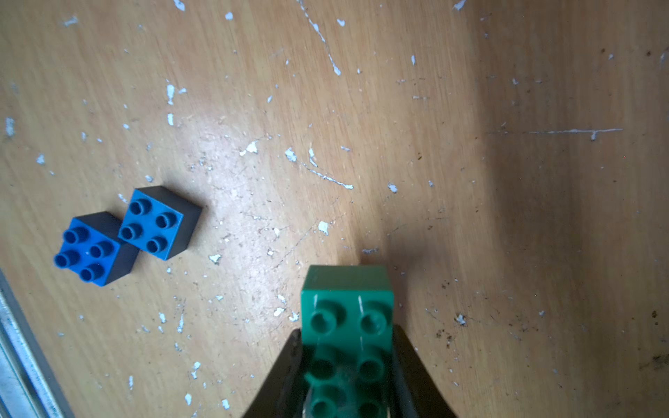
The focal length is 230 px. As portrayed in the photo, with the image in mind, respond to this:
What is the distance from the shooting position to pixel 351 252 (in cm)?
16.1

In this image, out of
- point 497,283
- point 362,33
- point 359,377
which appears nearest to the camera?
point 359,377

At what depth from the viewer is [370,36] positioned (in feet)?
0.461

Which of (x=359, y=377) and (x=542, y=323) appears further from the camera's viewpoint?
(x=542, y=323)

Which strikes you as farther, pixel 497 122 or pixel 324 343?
pixel 497 122

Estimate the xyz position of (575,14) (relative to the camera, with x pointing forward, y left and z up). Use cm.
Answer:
(13.7, -13.9, 10.6)

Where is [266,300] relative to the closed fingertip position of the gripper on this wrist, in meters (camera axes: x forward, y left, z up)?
(0.073, 0.051, -0.012)

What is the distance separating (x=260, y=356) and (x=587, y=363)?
24.1 cm

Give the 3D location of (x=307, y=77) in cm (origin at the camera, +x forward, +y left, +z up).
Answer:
(14.5, 1.9, 7.5)

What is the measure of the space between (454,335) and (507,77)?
0.536 ft

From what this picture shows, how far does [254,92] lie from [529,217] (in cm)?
19.4

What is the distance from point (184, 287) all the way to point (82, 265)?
2.28 inches

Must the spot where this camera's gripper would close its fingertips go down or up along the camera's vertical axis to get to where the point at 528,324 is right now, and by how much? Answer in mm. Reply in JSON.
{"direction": "down", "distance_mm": 28}

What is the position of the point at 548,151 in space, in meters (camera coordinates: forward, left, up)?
(0.149, -0.135, 0.033)

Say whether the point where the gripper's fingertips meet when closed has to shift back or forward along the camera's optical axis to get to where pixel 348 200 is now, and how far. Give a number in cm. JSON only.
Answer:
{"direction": "forward", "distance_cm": 6.1}

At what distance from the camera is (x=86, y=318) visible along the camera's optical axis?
0.571 ft

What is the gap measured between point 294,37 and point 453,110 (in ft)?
0.348

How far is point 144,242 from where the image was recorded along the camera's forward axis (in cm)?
14.4

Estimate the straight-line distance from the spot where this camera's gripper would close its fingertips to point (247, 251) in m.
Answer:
0.095

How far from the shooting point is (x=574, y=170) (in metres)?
0.150

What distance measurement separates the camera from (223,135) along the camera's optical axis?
151 millimetres

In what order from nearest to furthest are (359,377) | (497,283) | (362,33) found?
(359,377), (362,33), (497,283)

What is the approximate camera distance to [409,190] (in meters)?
0.154

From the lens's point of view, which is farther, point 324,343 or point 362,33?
point 362,33

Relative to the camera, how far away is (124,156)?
6.11 inches

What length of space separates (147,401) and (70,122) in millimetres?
198

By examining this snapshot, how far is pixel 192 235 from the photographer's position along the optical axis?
0.163 metres
